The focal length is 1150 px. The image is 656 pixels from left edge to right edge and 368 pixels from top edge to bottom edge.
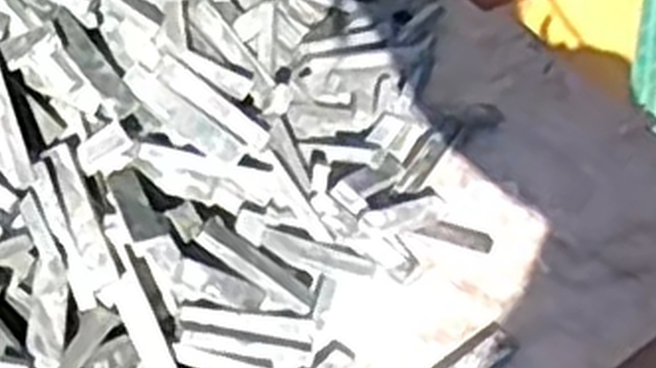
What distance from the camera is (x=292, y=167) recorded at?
0.55 m

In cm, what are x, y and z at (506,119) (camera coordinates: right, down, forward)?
(9.8, -3.5, 64.3)

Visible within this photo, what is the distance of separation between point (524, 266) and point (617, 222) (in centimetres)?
6.5

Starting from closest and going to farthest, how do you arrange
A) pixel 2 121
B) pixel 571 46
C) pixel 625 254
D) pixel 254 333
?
pixel 2 121 → pixel 254 333 → pixel 625 254 → pixel 571 46

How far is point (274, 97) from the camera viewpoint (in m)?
0.54

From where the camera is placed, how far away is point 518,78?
0.67 m

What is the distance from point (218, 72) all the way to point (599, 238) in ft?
0.70

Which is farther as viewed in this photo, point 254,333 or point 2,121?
point 254,333

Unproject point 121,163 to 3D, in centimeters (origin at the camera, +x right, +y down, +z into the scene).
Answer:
(-8.8, -0.9, 48.8)

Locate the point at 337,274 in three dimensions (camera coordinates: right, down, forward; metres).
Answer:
(0.004, 0.042, 0.532)

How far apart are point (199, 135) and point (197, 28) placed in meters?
0.07

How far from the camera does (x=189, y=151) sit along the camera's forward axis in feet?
1.60

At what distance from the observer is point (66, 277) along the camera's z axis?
44.7 centimetres

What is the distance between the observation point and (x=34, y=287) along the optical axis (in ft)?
1.46

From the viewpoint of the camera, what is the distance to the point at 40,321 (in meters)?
0.43

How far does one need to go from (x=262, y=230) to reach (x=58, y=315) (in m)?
0.12

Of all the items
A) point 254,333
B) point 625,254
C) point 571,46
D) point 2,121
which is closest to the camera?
point 2,121

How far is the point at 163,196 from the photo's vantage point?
1.631 ft

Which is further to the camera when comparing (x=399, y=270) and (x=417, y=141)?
(x=417, y=141)

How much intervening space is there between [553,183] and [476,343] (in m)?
0.12

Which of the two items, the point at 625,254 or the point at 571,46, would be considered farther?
the point at 571,46

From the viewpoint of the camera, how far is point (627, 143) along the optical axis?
63.9cm

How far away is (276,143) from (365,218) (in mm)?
55
